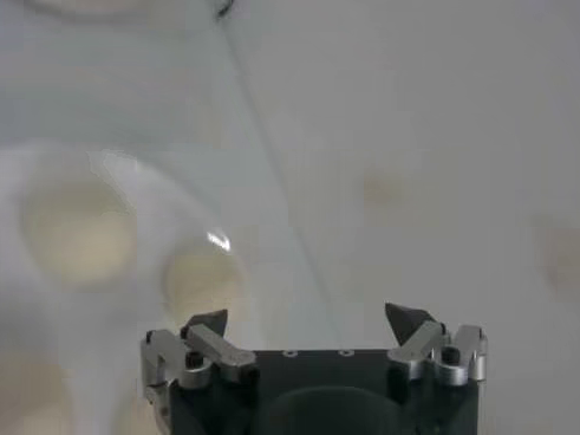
pixel 375,299 vs pixel 70,272 depth delta (centimeters):
23.0
pixel 351,311 vs pixel 507,355 depth delta (centimeters):
10.4
lens-to-pixel 393,49 distance (centimeters):
48.5
camera-to-pixel 493,148 distance (centimeters):
43.5
estimated depth of pixel 225,265 (centimeters):
42.8
pixel 225,265 / pixel 493,148 distance (centimeters):
32.7
estimated 3D distance, pixel 70,272 to pixel 507,355 (centimeters):
46.4
